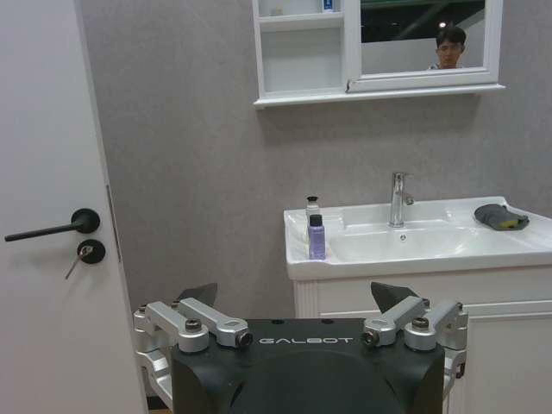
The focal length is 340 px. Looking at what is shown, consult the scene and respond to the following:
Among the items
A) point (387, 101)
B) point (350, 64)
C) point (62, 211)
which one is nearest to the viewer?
point (62, 211)

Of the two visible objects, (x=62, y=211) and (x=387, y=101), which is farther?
(x=387, y=101)

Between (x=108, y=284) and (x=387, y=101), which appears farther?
(x=387, y=101)

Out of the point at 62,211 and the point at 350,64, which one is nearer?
the point at 62,211

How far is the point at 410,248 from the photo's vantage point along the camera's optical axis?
114.0 centimetres

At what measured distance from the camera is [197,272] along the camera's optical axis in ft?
4.27

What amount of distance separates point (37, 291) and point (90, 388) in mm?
247

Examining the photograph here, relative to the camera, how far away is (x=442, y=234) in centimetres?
113.7

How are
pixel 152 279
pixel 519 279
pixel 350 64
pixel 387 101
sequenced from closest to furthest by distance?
pixel 519 279, pixel 350 64, pixel 387 101, pixel 152 279

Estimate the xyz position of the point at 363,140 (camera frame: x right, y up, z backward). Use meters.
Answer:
(0.307, 0.252, -1.202)

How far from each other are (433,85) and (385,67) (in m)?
0.16

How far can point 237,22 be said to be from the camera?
3.682 feet

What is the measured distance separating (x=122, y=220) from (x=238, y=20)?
0.80m

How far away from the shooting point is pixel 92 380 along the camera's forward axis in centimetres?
74.5

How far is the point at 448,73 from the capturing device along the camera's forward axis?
105.2cm

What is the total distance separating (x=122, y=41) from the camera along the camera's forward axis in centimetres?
112.8

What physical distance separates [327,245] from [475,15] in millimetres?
847

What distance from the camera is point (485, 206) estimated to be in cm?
115.9

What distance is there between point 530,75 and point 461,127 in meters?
0.28

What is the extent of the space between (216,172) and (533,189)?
3.835ft

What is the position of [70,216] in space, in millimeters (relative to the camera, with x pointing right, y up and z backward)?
(-410, -10, -671)

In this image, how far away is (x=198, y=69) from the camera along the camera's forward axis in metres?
1.15

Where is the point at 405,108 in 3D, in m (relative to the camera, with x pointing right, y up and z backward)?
(0.450, 0.359, -1.181)
